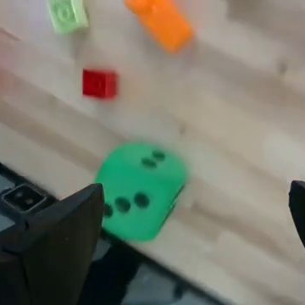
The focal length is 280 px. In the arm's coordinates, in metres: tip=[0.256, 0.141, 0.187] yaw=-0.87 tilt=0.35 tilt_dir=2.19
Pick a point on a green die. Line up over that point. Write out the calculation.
Green die: pixel (140, 190)
Where the gripper would land: (253, 110)
Error right in the picture ≈ -0.089 m
Error up in the picture ≈ -0.068 m
Picture right, in the arm's axes = (cos(yaw), sin(yaw)) = (cos(-0.87), sin(-0.87)) = (0.645, -0.764)
Picture up, in the arm's axes = (-sin(yaw), cos(yaw)) = (0.764, 0.645)
Move = error right * picture right + error up * picture up = -0.089 * (0.645, -0.764) + (-0.068) * (0.764, 0.645) = (-0.109, 0.024) m
New position = tip + move = (0.256, 0.141) + (-0.109, 0.024) = (0.147, 0.165) m
Distance to move = sqrt((-0.109)^2 + 0.024^2) = 0.112 m
Lined up before the move (within 0.02 m)? 0.112 >= 0.02, so no
